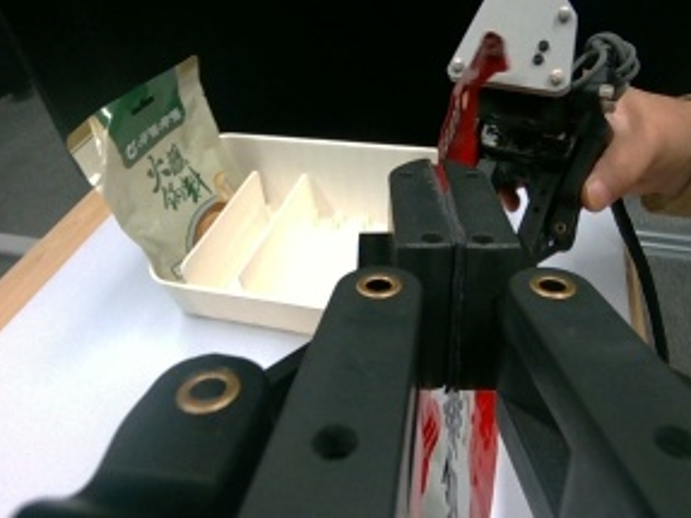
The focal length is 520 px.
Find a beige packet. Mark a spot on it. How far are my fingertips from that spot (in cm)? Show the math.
Where the fingertips would meet: pixel (422, 206), depth ≈ 10.8 cm
Beige packet: pixel (150, 150), depth ≈ 39.4 cm
Forward = object depth - fingertip depth = 39.4 - 10.8 = 28.6 cm
Right of the fingertips ≈ -19.3 cm
Down from the fingertips ≈ -5.5 cm
Straight-line distance = √(forward² + right² + down²) = √(28.6² + (-19.3)² + (-5.5)²) = 34.9 cm
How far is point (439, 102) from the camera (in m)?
0.758
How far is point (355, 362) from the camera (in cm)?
6.3
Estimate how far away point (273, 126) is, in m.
0.865
